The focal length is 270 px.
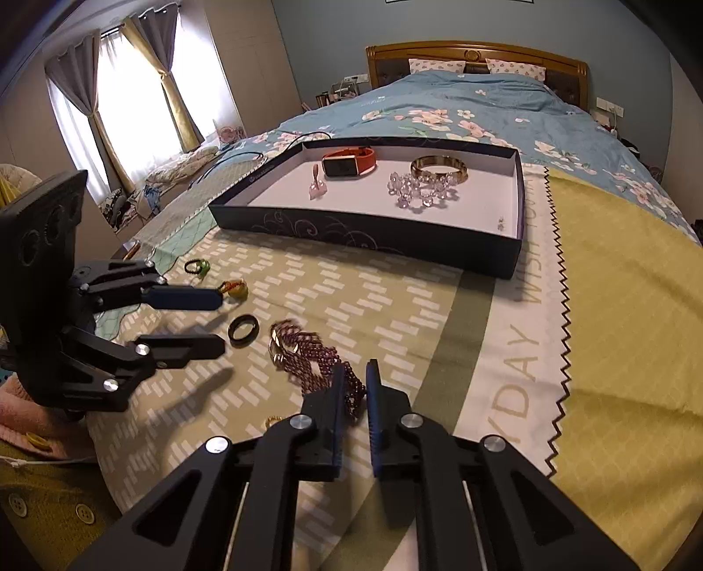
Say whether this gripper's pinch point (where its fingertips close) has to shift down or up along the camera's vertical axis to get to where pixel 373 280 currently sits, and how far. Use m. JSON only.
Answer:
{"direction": "up", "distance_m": 0.052}

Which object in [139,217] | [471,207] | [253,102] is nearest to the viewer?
[471,207]

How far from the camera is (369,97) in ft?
3.893

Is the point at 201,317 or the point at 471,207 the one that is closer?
the point at 201,317

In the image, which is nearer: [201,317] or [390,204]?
[201,317]

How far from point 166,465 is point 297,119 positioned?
4.549ft

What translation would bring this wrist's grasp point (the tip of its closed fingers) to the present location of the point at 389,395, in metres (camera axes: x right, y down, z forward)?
(0.012, -0.003, -0.034)

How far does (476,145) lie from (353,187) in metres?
0.150

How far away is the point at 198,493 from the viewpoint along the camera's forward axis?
0.046 meters

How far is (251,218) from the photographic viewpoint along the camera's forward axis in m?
0.230

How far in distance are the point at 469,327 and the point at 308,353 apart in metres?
0.088

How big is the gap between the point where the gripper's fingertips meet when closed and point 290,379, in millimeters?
35

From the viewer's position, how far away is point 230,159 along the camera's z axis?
33.31 inches

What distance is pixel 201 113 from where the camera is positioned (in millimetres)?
1806

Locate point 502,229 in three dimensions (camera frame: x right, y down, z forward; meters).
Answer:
(0.116, -0.058, 0.180)

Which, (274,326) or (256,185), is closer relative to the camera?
(274,326)

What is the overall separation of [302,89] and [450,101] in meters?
2.270

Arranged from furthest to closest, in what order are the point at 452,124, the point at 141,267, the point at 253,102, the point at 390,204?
the point at 253,102 > the point at 452,124 > the point at 390,204 > the point at 141,267

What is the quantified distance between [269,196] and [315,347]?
0.745 feet

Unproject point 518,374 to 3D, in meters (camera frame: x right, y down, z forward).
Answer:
(0.080, 0.034, 0.110)

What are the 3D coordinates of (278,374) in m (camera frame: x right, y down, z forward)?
(-0.041, 0.038, 0.140)

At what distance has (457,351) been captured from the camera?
12.8 cm

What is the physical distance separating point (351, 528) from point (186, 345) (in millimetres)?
123

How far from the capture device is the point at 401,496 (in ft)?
0.292

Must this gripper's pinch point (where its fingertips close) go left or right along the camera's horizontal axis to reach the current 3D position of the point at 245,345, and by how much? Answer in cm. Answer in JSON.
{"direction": "left", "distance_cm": 6.8}

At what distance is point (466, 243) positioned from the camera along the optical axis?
146mm

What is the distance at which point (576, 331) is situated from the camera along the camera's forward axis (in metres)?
0.115
